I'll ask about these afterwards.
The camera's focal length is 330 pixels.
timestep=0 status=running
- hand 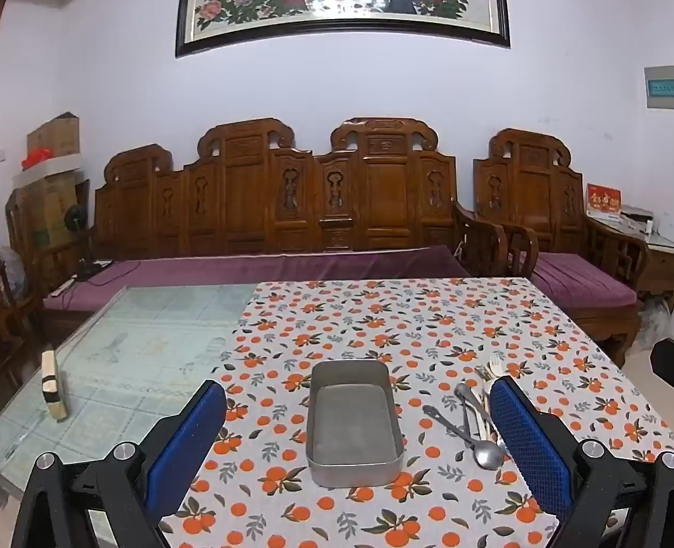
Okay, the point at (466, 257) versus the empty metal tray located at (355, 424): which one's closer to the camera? the empty metal tray located at (355, 424)
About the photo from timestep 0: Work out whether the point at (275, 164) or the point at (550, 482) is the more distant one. the point at (275, 164)
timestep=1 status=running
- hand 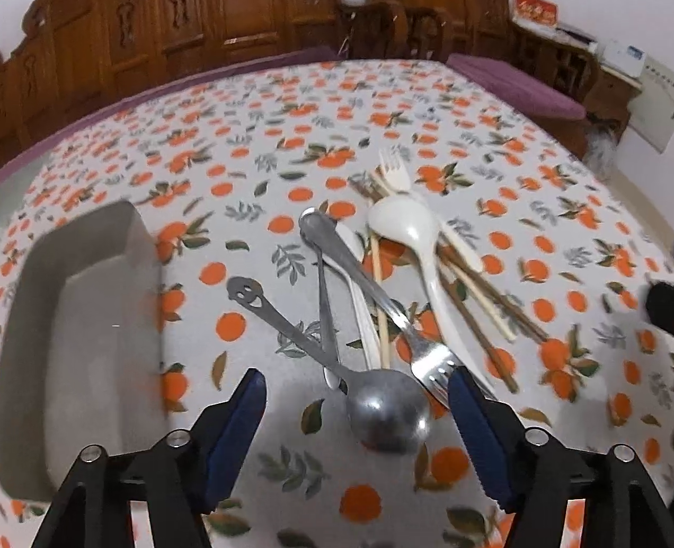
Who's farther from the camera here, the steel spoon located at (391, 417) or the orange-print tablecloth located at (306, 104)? the orange-print tablecloth
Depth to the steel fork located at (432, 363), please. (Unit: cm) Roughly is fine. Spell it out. eighteen centimetres
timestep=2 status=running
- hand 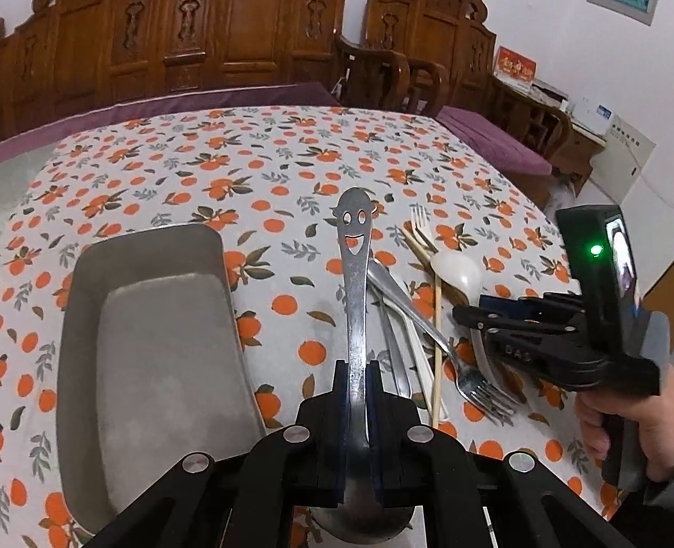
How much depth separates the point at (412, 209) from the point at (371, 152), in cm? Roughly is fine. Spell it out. ten centimetres
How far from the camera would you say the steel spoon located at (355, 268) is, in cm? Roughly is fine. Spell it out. twelve centimetres
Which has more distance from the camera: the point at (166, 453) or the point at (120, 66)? the point at (120, 66)
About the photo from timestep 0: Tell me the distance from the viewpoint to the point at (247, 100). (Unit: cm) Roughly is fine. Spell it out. one hundred forty-seven centimetres
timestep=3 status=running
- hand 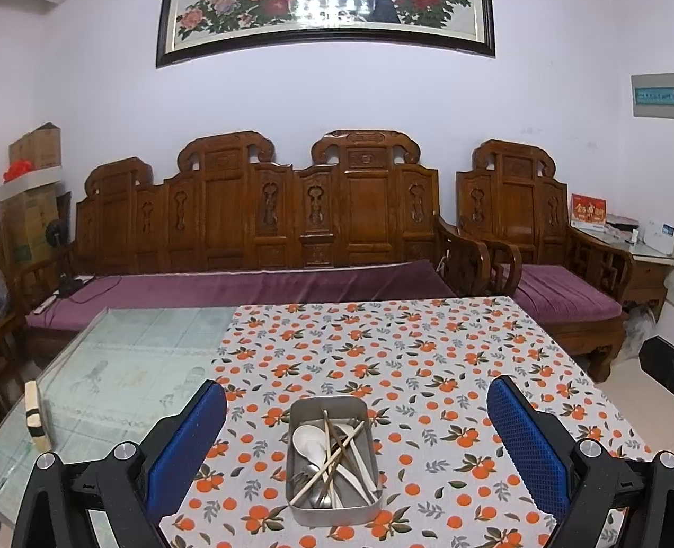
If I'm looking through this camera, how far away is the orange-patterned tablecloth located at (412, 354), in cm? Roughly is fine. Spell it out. seventy centimetres
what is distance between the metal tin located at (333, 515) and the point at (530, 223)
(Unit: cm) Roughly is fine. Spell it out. one hundred seventy centimetres
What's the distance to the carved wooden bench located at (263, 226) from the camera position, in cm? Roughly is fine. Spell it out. one hundred fifty-four centimetres
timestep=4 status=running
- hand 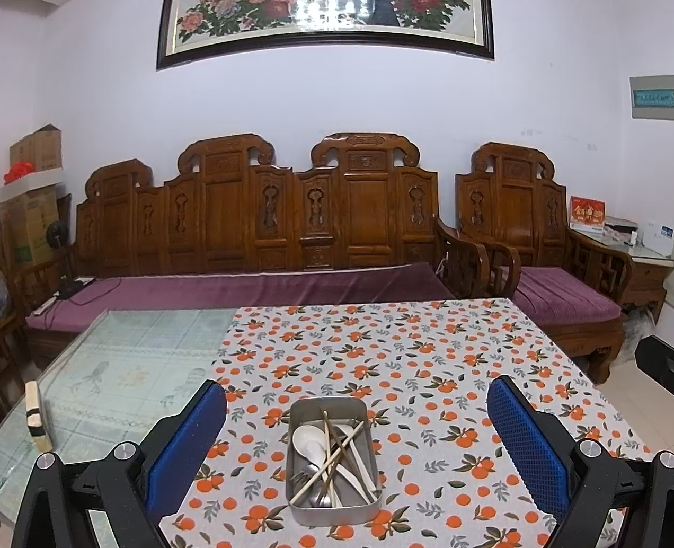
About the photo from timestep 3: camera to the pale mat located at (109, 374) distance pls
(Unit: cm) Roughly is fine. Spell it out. sixty-two centimetres
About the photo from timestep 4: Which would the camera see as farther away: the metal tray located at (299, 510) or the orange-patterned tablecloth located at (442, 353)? the orange-patterned tablecloth
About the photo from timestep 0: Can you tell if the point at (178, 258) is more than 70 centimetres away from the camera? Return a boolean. true
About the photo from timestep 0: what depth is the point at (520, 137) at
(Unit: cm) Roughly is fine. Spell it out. one hundred forty-two centimetres
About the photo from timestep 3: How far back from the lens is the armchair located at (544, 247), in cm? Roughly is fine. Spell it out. one hundred fifty-two centimetres
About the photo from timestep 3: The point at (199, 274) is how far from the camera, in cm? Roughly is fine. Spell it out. one hundred fifty centimetres
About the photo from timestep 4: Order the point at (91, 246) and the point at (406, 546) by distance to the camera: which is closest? the point at (406, 546)
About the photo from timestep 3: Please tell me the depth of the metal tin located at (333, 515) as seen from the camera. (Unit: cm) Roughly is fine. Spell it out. thirty-two centimetres
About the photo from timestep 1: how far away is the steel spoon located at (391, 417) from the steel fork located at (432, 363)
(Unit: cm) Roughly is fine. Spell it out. five centimetres
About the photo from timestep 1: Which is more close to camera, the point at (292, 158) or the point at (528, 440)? the point at (528, 440)
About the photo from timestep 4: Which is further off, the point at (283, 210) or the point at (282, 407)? the point at (283, 210)
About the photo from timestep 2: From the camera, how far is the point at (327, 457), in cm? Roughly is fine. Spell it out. seven centimetres
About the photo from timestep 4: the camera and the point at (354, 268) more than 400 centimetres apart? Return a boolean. false
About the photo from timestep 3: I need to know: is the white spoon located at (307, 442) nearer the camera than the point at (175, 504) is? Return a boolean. false
